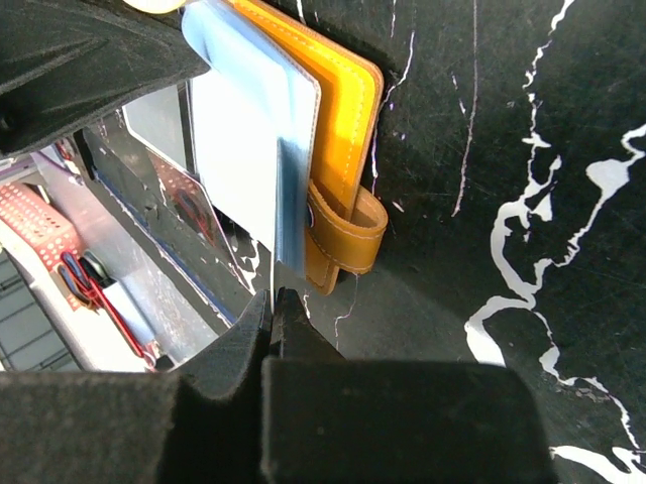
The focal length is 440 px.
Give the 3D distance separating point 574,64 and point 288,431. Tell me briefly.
Close to 8.5cm.
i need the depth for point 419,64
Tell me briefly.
It's 10.5cm away.
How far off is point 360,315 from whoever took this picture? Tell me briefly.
Estimated at 18.4cm.
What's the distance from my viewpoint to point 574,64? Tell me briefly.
8.3cm, roughly.
